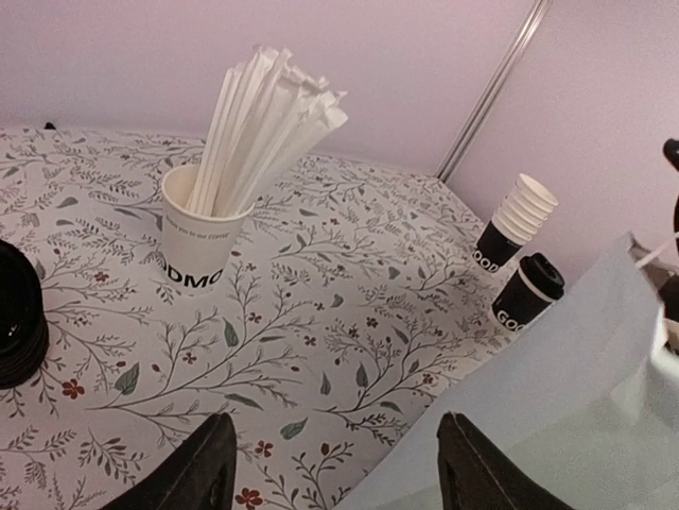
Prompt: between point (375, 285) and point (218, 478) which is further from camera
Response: point (375, 285)

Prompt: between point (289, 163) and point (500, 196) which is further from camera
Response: point (500, 196)

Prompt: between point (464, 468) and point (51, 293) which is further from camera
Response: point (51, 293)

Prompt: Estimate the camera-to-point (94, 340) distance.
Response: ~26.2 centimeters

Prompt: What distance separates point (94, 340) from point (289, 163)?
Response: ~22.8 centimeters

